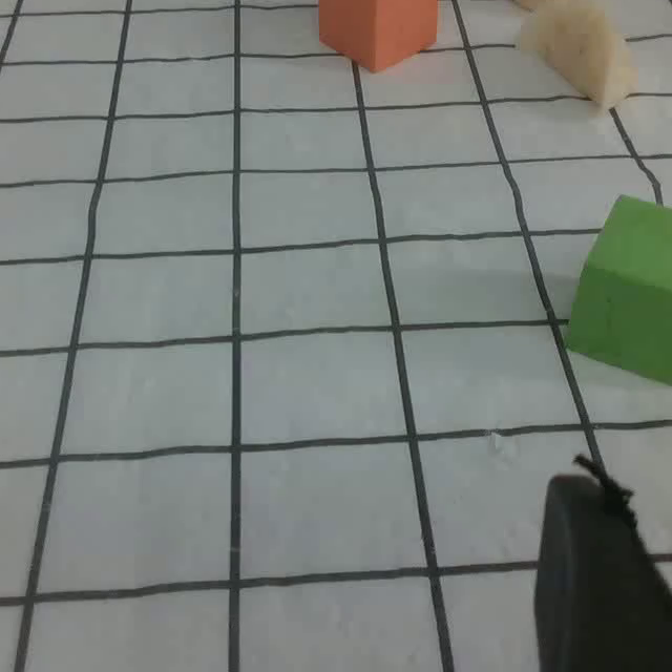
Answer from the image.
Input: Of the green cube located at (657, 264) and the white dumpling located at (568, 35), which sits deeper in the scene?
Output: the white dumpling
